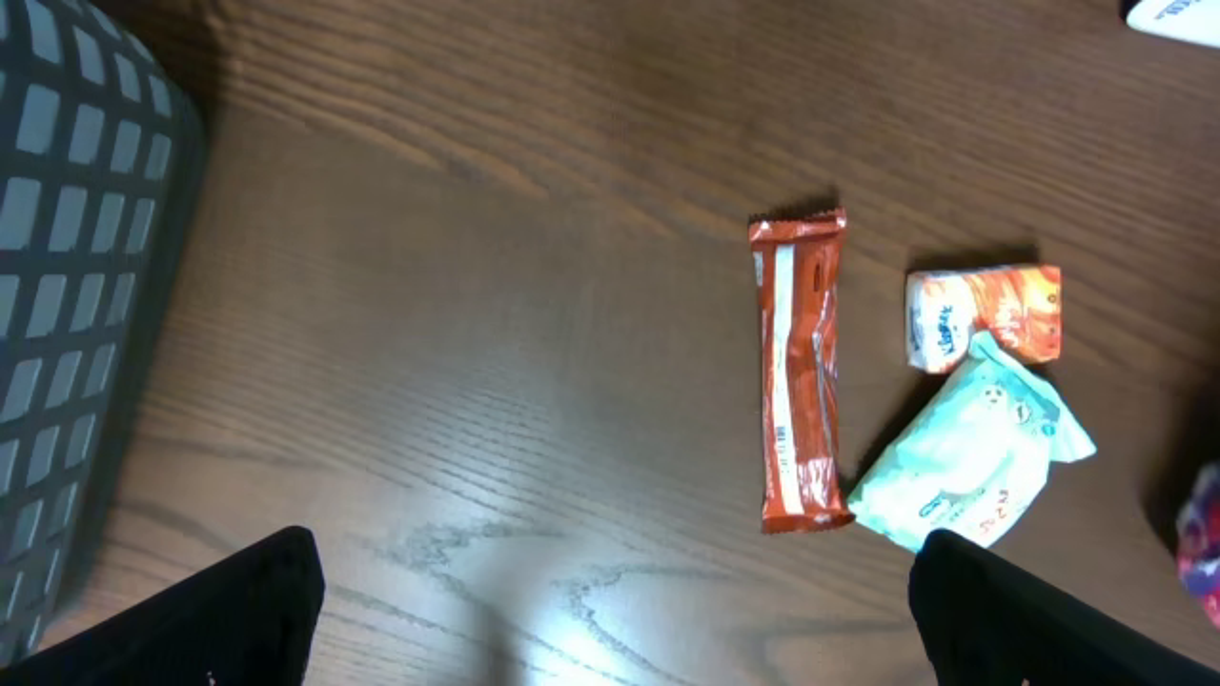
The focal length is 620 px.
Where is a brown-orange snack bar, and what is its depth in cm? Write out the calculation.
Pixel: (793, 244)
Edge pixels: (797, 219), (805, 531)
Size in pixels = √((805 − 797)² + (531 − 219)²) = 312 px
Real size ≈ 17.9 cm
Depth = focal length × real size / size in pixels = 620 × 17.9 / 312 = 35.6 cm
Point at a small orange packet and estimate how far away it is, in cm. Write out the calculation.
Pixel: (1001, 302)
Edge pixels: (907, 324), (1061, 313)
Size in pixels = √((1061 − 907)² + (324 − 313)²) = 154 px
Real size ≈ 7.8 cm
Depth = focal length × real size / size in pixels = 620 × 7.8 / 154 = 31.4 cm
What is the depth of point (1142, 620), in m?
0.376
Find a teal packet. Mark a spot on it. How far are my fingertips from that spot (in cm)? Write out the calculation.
Where the fingertips would meet: pixel (607, 563), depth ≈ 9.5 cm
Teal packet: pixel (955, 479), depth ≈ 32.7 cm
Ahead = object depth − fingertip depth = 32.7 − 9.5 = 23.2 cm
Right of the fingertips ≈ 18.3 cm
Down from the fingertips ≈ 3.8 cm
Distance = √(ahead² + right² + down²) = √(23.2² + 18.3² + 3.8²) = 29.8 cm
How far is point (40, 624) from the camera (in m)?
0.324
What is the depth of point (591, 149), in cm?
34.5
